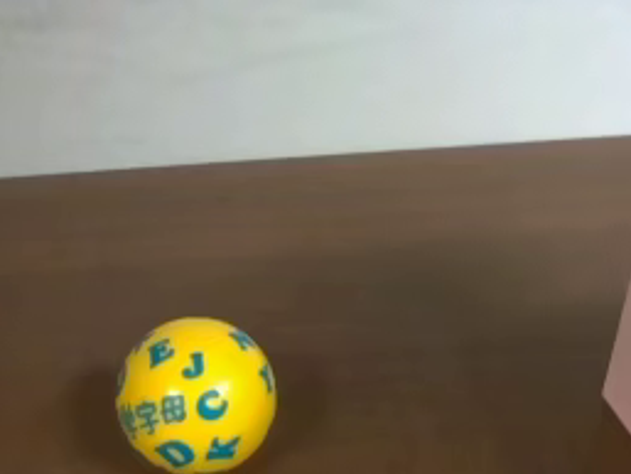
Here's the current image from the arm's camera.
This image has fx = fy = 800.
Is there a yellow lettered ball in this image? Return a boolean.

True

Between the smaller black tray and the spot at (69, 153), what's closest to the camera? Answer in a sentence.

I can't find the smaller black tray in this picture.

distance camera the spot at (595, 143)
No need to be exact. Tell me briefly.

Depth: 66 cm.

